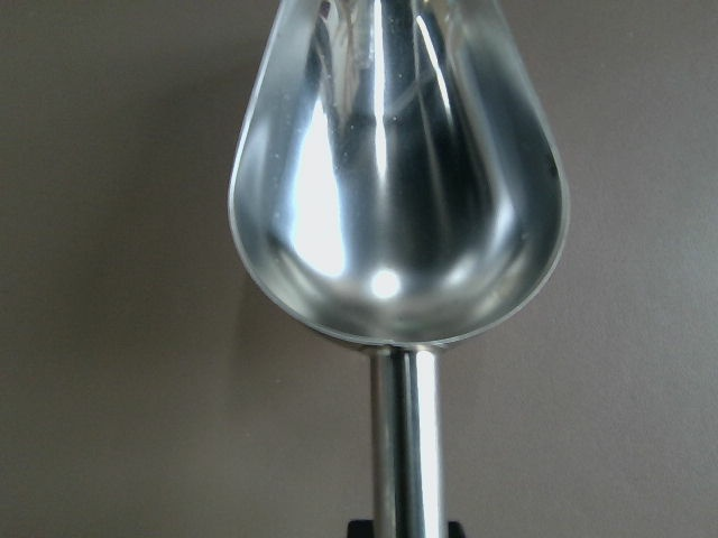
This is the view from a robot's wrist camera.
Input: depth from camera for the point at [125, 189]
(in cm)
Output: 22.1 cm
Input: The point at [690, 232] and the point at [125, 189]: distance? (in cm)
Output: 23.6 cm
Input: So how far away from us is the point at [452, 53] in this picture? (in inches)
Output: 6.3 in
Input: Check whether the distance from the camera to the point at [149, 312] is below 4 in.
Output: no
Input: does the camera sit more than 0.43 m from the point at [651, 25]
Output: no
